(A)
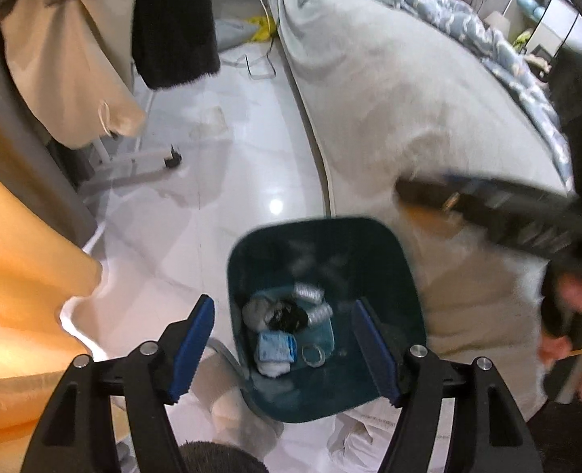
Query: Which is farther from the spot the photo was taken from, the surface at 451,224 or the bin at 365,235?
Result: bin at 365,235
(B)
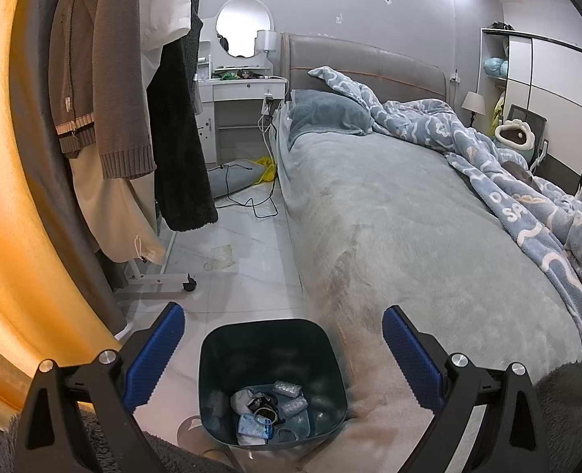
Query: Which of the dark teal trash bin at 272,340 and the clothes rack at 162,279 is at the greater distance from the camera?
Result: clothes rack
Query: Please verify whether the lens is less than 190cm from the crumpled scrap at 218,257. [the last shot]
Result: yes
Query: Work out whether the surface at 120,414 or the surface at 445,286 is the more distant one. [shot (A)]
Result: surface at 120,414
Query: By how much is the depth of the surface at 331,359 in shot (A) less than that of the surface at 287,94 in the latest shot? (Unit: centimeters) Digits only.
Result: 101.5
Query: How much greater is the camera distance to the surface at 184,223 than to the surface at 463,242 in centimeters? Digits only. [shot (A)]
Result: 32.8
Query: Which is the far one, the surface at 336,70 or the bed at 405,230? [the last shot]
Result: surface at 336,70
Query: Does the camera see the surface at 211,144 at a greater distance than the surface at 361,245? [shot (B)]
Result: yes
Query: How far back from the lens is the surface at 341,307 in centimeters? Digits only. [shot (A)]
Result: 48.5
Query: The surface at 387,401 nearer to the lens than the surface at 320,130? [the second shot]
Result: yes
